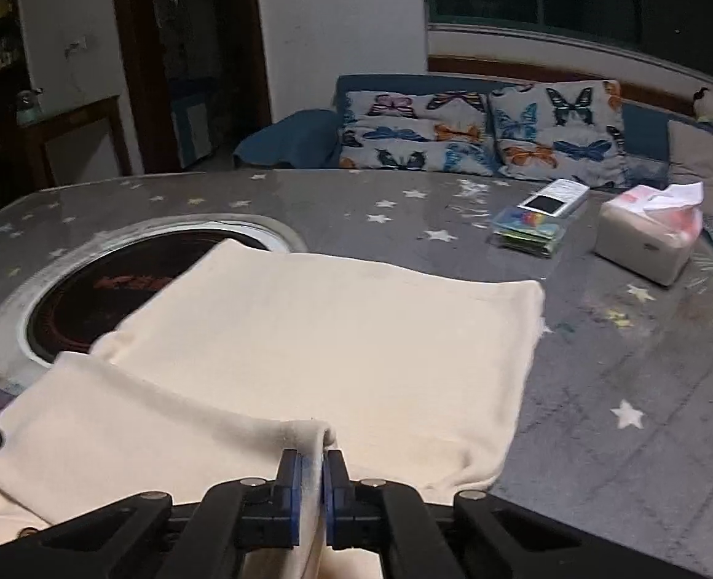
<question>Measure the straight-line distance from the star-print table seen at <648, 405> to pixel <326, 97>.
A. 2.18 metres
B. 3.75 metres</question>
<answer>A</answer>
<question>What's the as-the-crow-flies distance from pixel <512, 8> to pixel <360, 185>?
A. 2.52 metres
B. 4.94 metres</question>
<answer>A</answer>
<question>What's the distance to the star-print table seen at <648, 405> from the camera position?
A. 0.93 metres
B. 0.23 metres
C. 0.46 metres
D. 1.88 metres</question>
<answer>B</answer>
<question>depth from camera for pixel <512, 8>
A. 2.28 metres
B. 1.24 metres</question>
<answer>A</answer>
